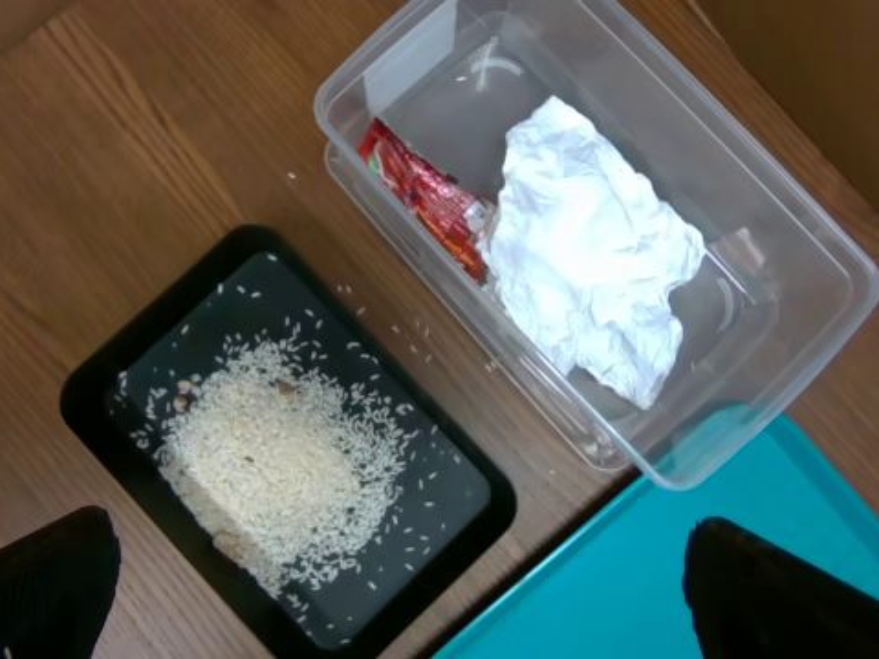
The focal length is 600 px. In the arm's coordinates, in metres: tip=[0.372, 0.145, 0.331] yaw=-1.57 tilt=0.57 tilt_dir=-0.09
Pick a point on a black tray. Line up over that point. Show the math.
Black tray: at (453, 513)
Where the gripper would land: (376, 431)
Offset right in the picture ≈ 0.056 m
Offset up in the picture ≈ -0.058 m
Picture right, in the arm's axes = (cos(yaw), sin(yaw)) = (cos(-1.57), sin(-1.57)) = (0.001, -1.000)
Picture up, in the arm's axes = (-sin(yaw), cos(yaw)) = (1.000, 0.001)
Move = offset right * picture right + offset up * picture up = 0.056 * (0.001, -1.000) + (-0.058) * (1.000, 0.001) = (-0.058, -0.056) m
Target = tip + move = (0.372, 0.145) + (-0.058, -0.056) = (0.314, 0.089) m
Length of the move = sqrt((-0.058)^2 + (-0.056)^2) = 0.081 m
Lined up already (within 0.02 m)? 0.081 >= 0.02, so no
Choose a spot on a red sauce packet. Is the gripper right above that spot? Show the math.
Red sauce packet: at (445, 207)
Where the gripper would land: (376, 431)
Offset right in the picture ≈ 0.049 m
Offset up in the picture ≈ 0.160 m
Picture right, in the arm's axes = (cos(yaw), sin(yaw)) = (cos(-1.57), sin(-1.57)) = (0.001, -1.000)
Picture up, in the arm's axes = (-sin(yaw), cos(yaw)) = (1.000, 0.001)
Move = offset right * picture right + offset up * picture up = 0.049 * (0.001, -1.000) + 0.160 * (1.000, 0.001) = (0.160, -0.049) m
Target = tip + move = (0.372, 0.145) + (0.160, -0.049) = (0.532, 0.096) m
Length of the move = sqrt(0.160^2 + (-0.049)^2) = 0.167 m
Lined up (within 0.02 m)? 0.167 >= 0.02, so no
